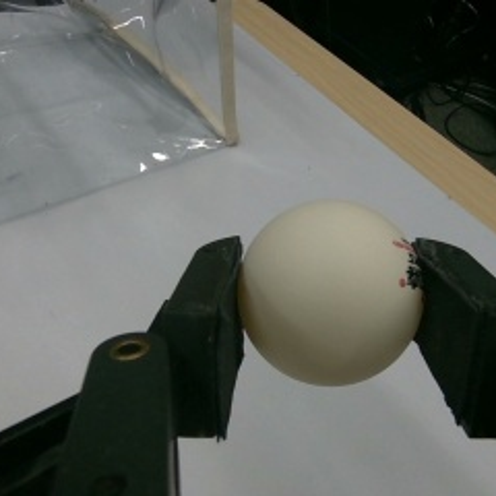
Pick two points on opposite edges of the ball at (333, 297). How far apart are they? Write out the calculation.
Real span: about 3.7 cm
Endpoints: (333, 201), (333, 385)
Apparent span = 385 - 201 = 184 px
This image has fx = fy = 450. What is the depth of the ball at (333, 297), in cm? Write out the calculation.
Depth = focal length * real span / apparent span = 450 * 3.7 / 184 = 9.0 cm
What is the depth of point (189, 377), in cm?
7.4
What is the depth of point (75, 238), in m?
0.284
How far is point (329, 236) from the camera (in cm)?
8.7
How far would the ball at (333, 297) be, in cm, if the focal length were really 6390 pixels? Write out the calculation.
Depth = focal length * real span / apparent span = 6390 * 3.7 / 184 = 128.5 cm
